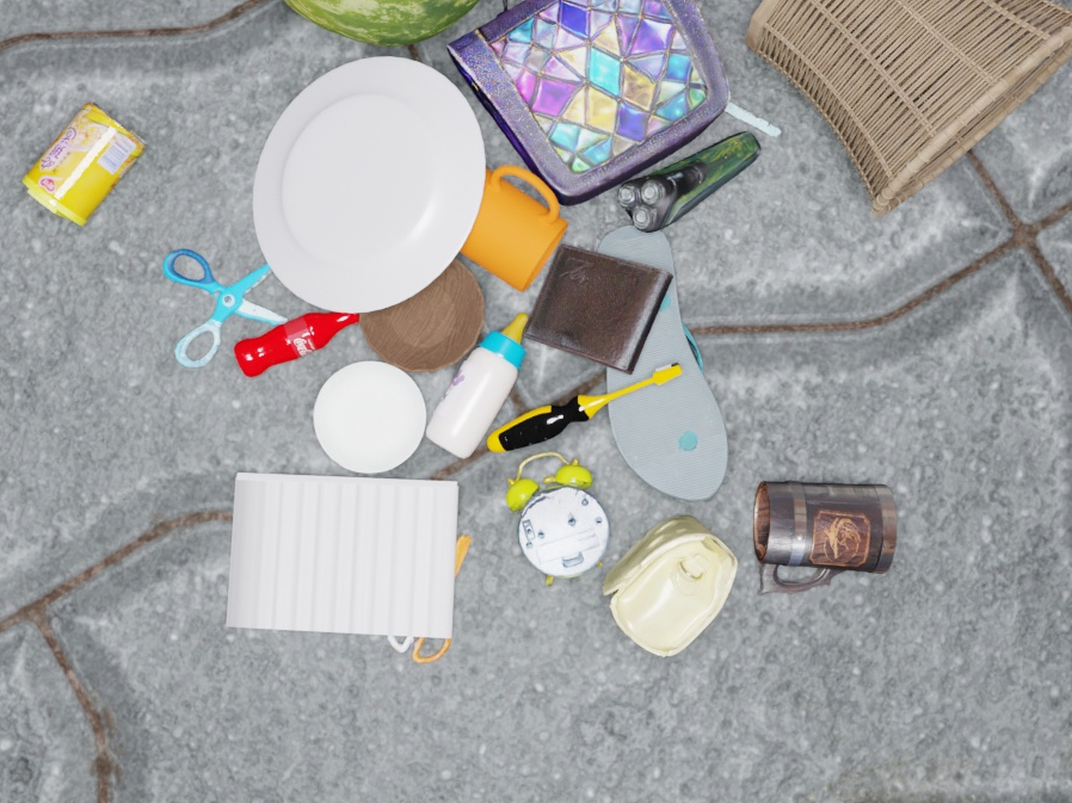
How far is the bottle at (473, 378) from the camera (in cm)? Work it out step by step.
Edges: (525, 313), (443, 449)
Actual span ≈ 14.7 cm
Span in pixels = √((525 - 443)² + (449 - 313)²) = 159 px
Focal length ≈ 1100 px
Distance from the camera = focal length · actual span / span in pixels = 1100 · 14.7 / 159 = 101.7 cm
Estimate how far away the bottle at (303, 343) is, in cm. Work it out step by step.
Edges: (238, 364), (357, 314)
Actual span ≈ 12.2 cm
Span in pixels = √((357 - 238)² + (364 - 314)²) = 129 px
Distance from the camera = focal length · actual span / span in pixels = 1100 · 12.2 / 129 = 104.0 cm
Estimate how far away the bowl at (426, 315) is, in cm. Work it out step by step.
Edges: (374, 352), (481, 289)
Actual span ≈ 11.6 cm
Span in pixels = √((481 - 374)² + (352 - 289)²) = 124 px
Distance from the camera = focal length · actual span / span in pixels = 1100 · 11.6 / 124 = 102.9 cm
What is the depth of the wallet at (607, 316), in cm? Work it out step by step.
Edges: (541, 287), (652, 325)
Actual span ≈ 10.7 cm
Span in pixels = √((652 - 541)² + (325 - 287)²) = 117 px
Distance from the camera = focal length · actual span / span in pixels = 1100 · 10.7 / 117 = 100.6 cm
